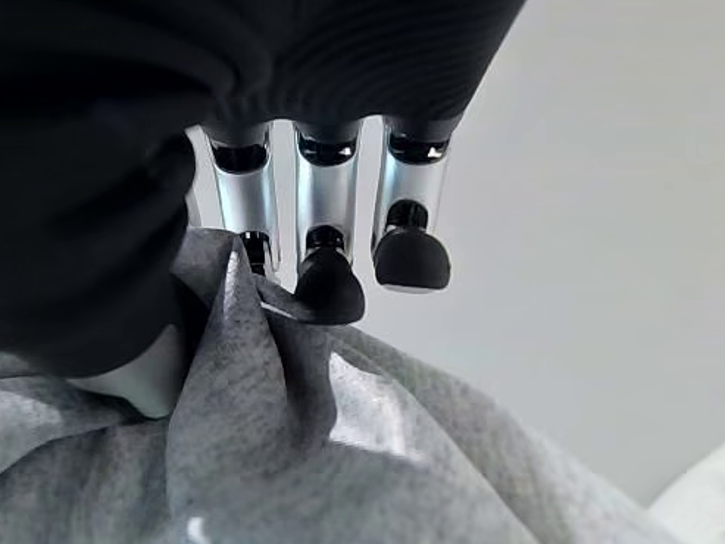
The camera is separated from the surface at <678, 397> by 0.54 m.
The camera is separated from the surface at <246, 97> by 0.08 m.
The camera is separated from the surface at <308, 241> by 0.14 m.
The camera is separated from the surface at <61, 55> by 0.04 m.
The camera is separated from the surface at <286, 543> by 0.07 m.
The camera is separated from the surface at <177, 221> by 0.07 m.
